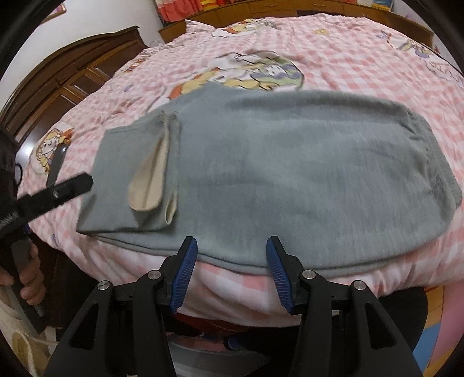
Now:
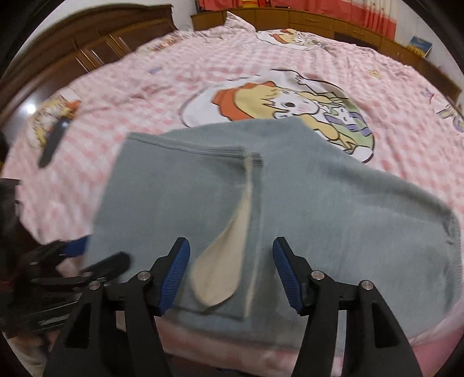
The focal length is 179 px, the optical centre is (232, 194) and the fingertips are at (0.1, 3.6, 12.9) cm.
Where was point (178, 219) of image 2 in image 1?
[130, 169]
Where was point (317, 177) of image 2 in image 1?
[221, 113]
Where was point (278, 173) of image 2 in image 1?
[192, 120]
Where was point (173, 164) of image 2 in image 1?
[129, 139]
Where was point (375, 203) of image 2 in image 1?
[287, 117]
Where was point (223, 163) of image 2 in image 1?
[153, 125]
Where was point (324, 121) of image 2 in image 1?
[248, 78]
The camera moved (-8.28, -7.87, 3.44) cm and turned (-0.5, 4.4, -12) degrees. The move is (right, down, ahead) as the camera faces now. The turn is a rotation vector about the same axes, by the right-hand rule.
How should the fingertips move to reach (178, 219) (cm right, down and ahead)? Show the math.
Same point in image 1: (130, 169)
Lens distortion: too large to triangulate
Depth ~ 14.9 cm
Right of the camera ~ -4.7 cm
Down from the camera ~ 2.1 cm
From the fingertips = (right, down, depth) - fingertips = (-4.7, 2.1, 14.9) - (0.1, 3.6, 12.9) = (-4.8, -1.5, 2.0) cm
Would closing now pinch that exact spot? no
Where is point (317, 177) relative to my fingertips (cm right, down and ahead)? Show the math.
Same point in image 1: (221, 113)
Lens distortion: too large to triangulate
Depth ~ 14.7 cm
Right of the camera ~ 7.7 cm
Down from the camera ~ -1.5 cm
From the fingertips = (right, down, depth) - fingertips = (7.7, -1.5, 14.7) - (0.1, 3.6, 12.9) = (7.6, -5.1, 1.8) cm
Would closing now pinch that exact spot? no
